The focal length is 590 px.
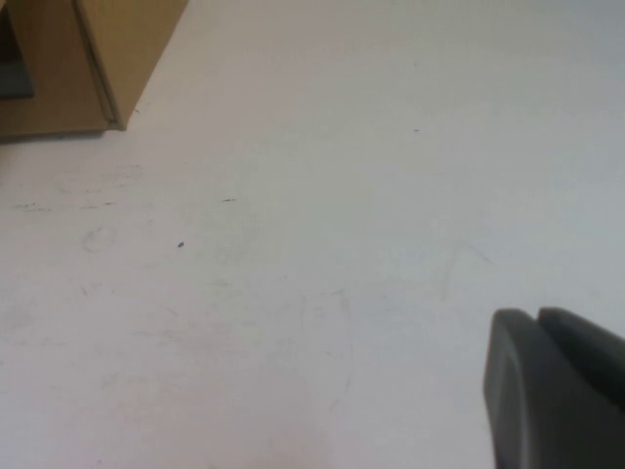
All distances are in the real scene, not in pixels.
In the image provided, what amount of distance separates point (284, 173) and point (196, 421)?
0.18 m

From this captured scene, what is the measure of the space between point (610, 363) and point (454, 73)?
1.393 ft

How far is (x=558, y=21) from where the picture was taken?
536mm

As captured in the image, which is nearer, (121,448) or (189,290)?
(121,448)

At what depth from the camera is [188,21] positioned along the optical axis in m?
0.60

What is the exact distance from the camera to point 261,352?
10.90 inches

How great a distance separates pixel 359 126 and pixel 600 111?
0.547ft

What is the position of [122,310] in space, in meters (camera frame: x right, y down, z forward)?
(-0.093, 0.036, 0.304)

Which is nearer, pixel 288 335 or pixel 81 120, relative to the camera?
pixel 288 335

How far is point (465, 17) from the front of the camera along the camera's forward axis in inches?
21.93

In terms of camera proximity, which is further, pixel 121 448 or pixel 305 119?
pixel 305 119

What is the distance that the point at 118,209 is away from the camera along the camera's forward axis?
14.54 inches

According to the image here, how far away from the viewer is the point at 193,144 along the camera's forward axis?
42.1 centimetres

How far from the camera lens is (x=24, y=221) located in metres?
0.37

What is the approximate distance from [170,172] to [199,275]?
106mm

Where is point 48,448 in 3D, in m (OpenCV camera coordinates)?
(-0.106, 0.086, 0.247)

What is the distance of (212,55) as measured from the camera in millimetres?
534
